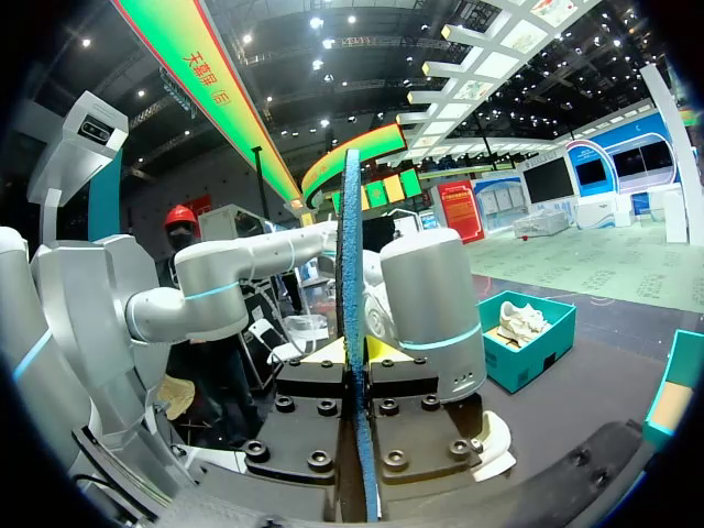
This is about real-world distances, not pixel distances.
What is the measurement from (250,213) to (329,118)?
399.2 centimetres

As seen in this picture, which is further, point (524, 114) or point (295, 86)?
point (524, 114)

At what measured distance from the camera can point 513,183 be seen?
22.269 ft

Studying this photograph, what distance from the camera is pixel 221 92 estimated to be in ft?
13.12

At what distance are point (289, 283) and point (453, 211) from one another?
5836 millimetres

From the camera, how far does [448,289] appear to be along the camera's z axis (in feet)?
0.68

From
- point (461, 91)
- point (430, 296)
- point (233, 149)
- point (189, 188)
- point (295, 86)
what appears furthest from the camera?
point (233, 149)

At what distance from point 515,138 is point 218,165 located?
11.77 metres

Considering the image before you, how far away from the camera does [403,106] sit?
6670mm

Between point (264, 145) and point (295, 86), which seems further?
point (264, 145)

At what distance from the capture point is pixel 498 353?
0.49 m

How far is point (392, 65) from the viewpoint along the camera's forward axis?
4.90 meters

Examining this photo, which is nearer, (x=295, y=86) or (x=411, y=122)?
(x=295, y=86)

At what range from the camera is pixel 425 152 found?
321.22 inches

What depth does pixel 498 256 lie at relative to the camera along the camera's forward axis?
4725mm

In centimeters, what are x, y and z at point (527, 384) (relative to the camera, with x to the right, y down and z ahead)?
(46.5, 35.8, 43.2)

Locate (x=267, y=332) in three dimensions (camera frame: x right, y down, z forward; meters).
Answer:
(-0.935, 0.834, 2.225)

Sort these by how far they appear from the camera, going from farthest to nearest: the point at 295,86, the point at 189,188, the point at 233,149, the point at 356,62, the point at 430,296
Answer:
the point at 233,149
the point at 189,188
the point at 295,86
the point at 356,62
the point at 430,296

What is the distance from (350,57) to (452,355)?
6.70 meters

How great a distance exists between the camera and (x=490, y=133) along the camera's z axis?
7.69 meters

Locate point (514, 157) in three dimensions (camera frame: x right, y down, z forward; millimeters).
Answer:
(7007, -4254, 8030)

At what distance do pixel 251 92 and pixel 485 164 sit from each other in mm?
9041

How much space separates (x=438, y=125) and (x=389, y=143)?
2128mm
